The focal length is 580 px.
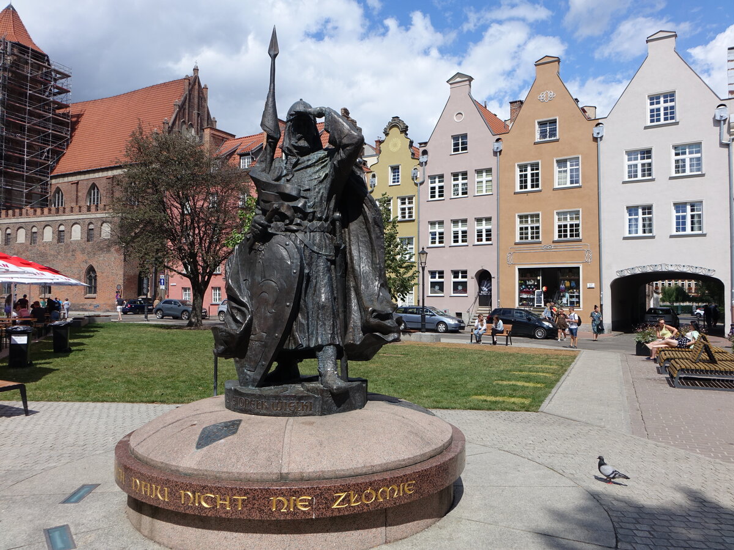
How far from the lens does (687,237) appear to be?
3080 cm

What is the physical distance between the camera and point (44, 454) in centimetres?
678

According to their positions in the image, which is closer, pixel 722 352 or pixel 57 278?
pixel 722 352

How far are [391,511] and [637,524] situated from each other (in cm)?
206

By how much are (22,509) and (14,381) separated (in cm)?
903

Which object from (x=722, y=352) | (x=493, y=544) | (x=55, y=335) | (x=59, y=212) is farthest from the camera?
(x=59, y=212)

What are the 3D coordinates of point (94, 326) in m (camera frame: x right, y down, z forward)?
(-14.30, 2.71, 30.31)

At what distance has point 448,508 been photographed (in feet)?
15.7

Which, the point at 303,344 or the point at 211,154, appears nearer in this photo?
the point at 303,344

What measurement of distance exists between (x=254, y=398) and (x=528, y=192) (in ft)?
110

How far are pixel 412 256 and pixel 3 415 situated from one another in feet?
102

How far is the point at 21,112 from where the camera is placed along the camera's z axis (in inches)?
2344

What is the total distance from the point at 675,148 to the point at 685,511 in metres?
31.5

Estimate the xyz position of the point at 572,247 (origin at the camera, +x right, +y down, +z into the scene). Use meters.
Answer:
(12.26, -1.66, 34.50)

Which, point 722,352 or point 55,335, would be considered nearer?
point 722,352

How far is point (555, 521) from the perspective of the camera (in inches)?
178

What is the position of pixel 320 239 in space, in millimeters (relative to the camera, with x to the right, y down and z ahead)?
(-432, -330, 5332)

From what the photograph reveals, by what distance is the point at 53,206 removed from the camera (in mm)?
60438

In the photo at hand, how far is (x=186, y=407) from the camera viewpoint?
5457 mm

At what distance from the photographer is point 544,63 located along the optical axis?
3581 cm

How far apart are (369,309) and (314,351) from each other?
639mm

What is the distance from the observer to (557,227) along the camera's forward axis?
35.2m

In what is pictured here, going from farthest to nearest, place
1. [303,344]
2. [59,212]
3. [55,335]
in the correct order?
[59,212] → [55,335] → [303,344]
